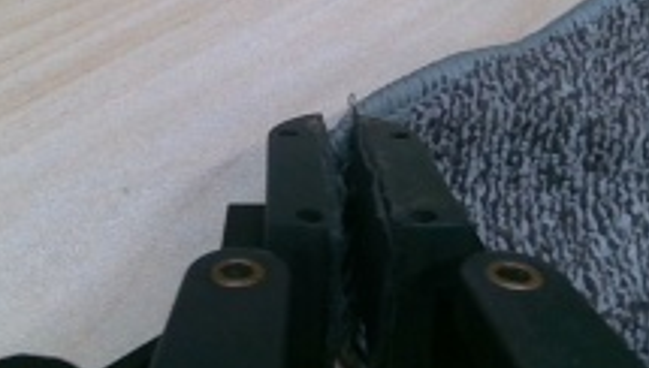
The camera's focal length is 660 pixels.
Query: What is the depth value of the point at (306,254)?
Result: about 7.7 cm
Query: Estimate depth: the point at (590,43).
Result: about 11.9 cm
Query: What's the distance to the point at (294,1) from the camera position?
Result: about 13.2 cm
Query: If you stretched a string from the point at (390,236) straight to the point at (306,254), how long would it be?
Result: about 1.0 cm
Query: Is the point at (182,52) less than 8 cm away from where the picture was taken? Answer yes or no.
Result: no
Query: The point at (647,218) is how far from the camera?
Result: about 10.0 cm
